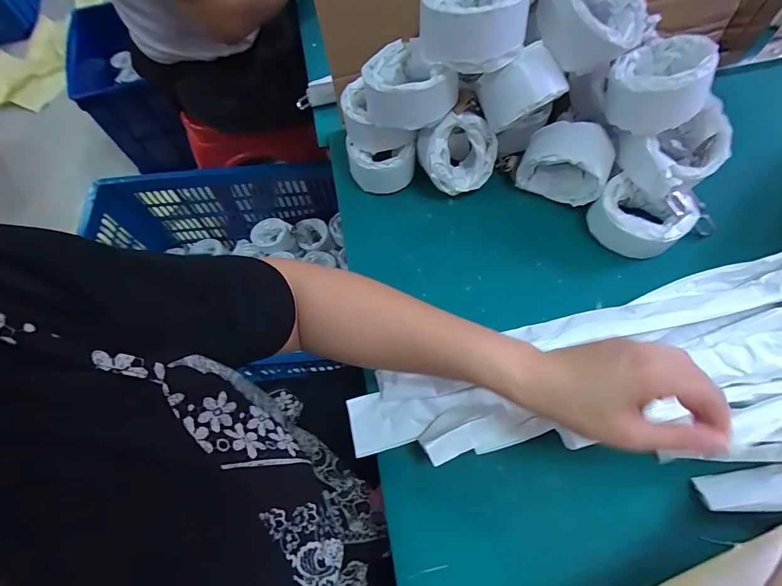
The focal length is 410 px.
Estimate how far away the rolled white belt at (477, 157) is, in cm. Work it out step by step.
Opposite edges: (453, 112), (453, 196)
Physical size ≈ 10.1 cm
Size in pixels = 196 − 112 = 84 px
Depth = focal length × physical size / size in pixels = 410 × 10.1 / 84 = 49.3 cm
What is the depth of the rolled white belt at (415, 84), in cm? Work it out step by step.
Opposite edges: (363, 82), (458, 82)
Physical size ≈ 9.9 cm
Size in pixels = 458 − 363 = 95 px
Depth = focal length × physical size / size in pixels = 410 × 9.9 / 95 = 42.7 cm
